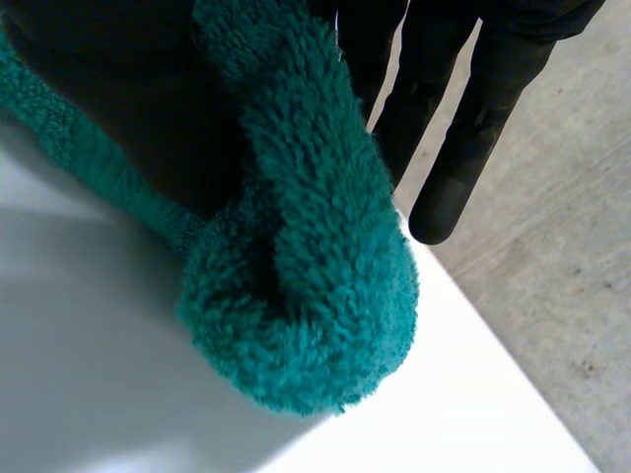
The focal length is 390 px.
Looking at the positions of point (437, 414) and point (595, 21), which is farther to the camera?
point (595, 21)

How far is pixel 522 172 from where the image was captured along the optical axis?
24.56 inches

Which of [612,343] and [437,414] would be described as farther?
[612,343]

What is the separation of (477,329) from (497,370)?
8.0cm

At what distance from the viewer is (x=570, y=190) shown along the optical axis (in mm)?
584

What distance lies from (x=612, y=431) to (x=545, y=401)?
79mm

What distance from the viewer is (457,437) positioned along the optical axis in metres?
0.224

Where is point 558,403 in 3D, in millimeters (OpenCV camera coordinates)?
(351, 243, 548)

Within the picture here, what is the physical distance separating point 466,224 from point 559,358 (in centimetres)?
24.0

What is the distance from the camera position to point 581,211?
0.572 meters

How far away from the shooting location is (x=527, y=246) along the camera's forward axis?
1.974 feet

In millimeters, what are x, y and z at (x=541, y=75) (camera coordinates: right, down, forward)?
(377, -259, 631)

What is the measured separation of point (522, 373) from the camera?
1.843ft

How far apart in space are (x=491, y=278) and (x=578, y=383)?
7.19 inches

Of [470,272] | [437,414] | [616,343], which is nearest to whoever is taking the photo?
[437,414]

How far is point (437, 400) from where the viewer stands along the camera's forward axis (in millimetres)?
236

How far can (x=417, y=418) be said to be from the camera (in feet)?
0.664
